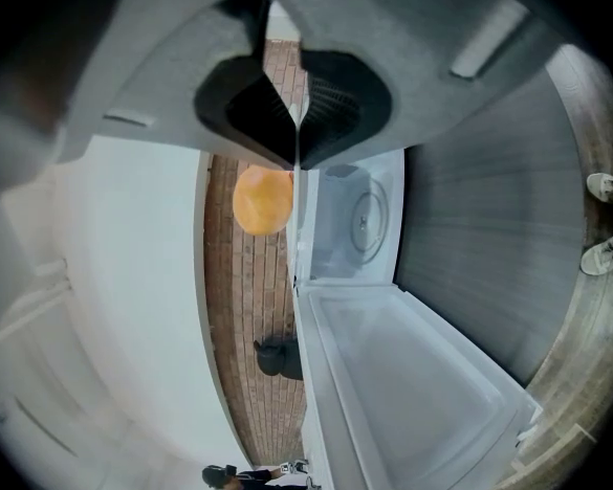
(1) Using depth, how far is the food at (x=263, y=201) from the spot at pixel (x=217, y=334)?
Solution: 1.021 metres
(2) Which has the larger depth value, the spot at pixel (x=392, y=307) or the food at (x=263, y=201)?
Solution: the spot at pixel (x=392, y=307)
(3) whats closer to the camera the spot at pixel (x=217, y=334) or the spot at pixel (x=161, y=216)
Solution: the spot at pixel (x=161, y=216)
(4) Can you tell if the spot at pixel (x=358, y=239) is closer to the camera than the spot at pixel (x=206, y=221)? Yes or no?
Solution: yes
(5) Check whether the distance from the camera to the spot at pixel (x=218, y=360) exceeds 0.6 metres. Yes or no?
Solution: yes
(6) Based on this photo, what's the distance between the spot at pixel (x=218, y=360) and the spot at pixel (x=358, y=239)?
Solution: 1.149 metres
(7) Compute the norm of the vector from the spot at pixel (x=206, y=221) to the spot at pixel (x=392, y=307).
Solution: 0.837 metres
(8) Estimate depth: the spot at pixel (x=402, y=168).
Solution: 0.318 metres
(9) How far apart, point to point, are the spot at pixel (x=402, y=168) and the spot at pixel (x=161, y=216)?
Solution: 0.911 metres
